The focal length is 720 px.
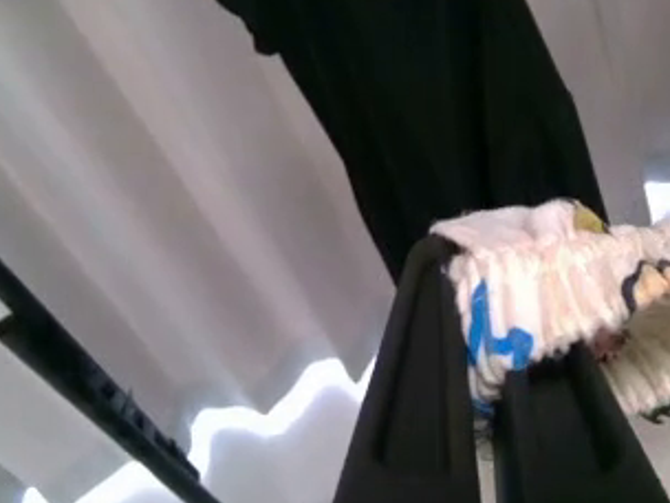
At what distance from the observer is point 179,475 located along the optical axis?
71.5 centimetres

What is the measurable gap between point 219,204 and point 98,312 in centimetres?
27.6

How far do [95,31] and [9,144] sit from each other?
7.73 inches

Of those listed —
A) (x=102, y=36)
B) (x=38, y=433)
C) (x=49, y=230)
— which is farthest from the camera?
(x=38, y=433)

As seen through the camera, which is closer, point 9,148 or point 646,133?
point 9,148

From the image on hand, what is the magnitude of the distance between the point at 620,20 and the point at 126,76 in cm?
72.3

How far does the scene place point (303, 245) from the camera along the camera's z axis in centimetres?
116.2

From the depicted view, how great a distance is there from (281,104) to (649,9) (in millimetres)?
588

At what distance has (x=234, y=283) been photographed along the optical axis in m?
1.183

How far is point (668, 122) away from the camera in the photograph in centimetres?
121.1

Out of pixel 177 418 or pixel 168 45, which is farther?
pixel 177 418

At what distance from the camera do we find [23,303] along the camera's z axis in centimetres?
57.7

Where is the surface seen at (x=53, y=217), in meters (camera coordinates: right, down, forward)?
(-0.399, -0.048, 1.063)

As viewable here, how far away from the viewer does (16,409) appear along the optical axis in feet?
3.986

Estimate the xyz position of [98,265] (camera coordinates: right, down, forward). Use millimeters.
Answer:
(-359, 23, 1127)

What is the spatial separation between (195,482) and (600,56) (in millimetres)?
848

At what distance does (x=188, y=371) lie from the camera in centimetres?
129.3

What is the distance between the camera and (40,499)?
4.403ft

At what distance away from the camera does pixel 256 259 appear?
1168mm

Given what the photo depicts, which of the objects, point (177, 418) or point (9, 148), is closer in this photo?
point (9, 148)

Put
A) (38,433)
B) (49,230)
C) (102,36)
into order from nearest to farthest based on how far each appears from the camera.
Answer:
(102,36)
(49,230)
(38,433)

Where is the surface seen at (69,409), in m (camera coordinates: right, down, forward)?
(-0.447, 0.268, 1.245)

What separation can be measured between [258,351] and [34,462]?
0.434m
